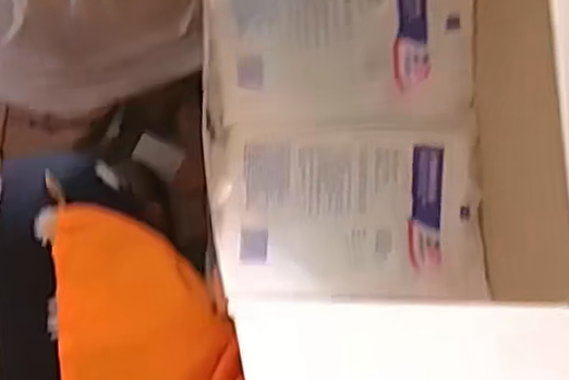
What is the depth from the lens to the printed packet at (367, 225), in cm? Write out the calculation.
Opposite edges: (213, 215), (478, 215)
Physical span parallel to the image plane ≈ 18.7 cm
Apparent span = 478 - 213 = 265 px
Focal length ≈ 710 px
Distance = focal length * physical span / apparent span = 710 * 18.7 / 265 = 50.1 cm
